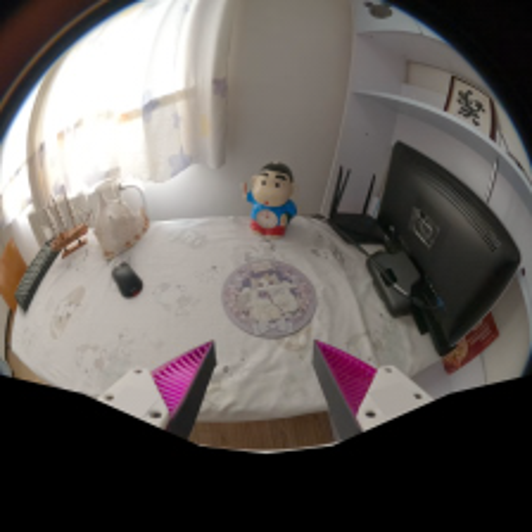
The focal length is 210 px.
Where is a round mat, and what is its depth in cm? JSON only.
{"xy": [269, 298], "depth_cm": 48.6}
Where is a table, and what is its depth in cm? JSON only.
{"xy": [143, 345], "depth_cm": 35.7}
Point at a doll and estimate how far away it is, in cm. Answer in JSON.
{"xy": [274, 200], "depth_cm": 53.2}
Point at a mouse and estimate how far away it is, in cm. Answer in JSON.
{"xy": [127, 281], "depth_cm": 43.9}
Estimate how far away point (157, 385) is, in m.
0.082
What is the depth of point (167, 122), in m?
0.505
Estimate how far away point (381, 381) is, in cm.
8.3
